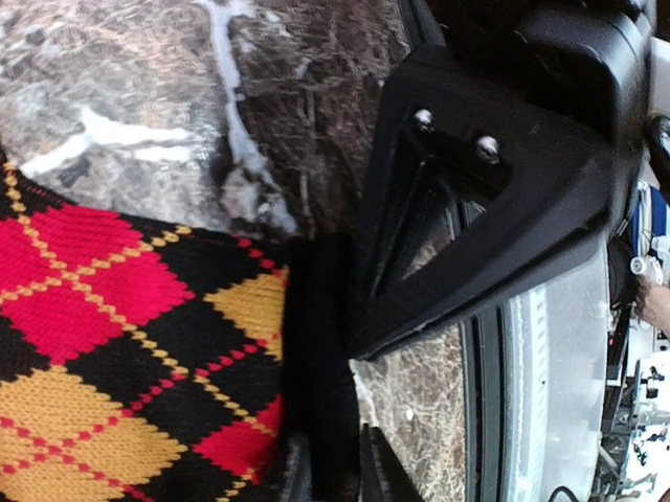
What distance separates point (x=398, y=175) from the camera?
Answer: The camera is 9.4 centimeters from point (x=398, y=175).
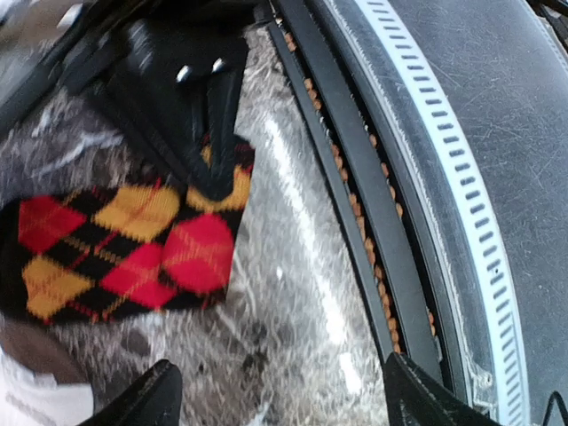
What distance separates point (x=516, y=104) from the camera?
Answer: The camera is 22.5 centimeters from point (x=516, y=104).
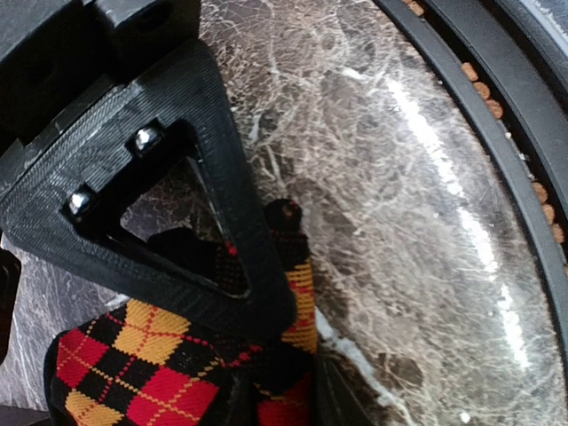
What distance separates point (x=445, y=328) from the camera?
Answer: The camera is 8.5 centimeters from point (x=445, y=328).
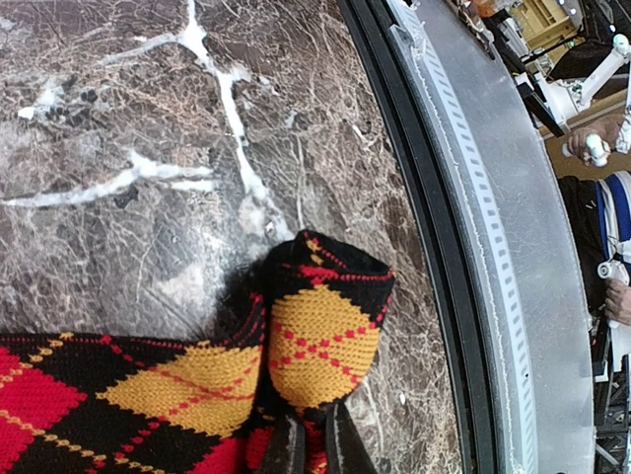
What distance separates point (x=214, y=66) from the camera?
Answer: The camera is 12.6 centimeters from point (x=214, y=66).
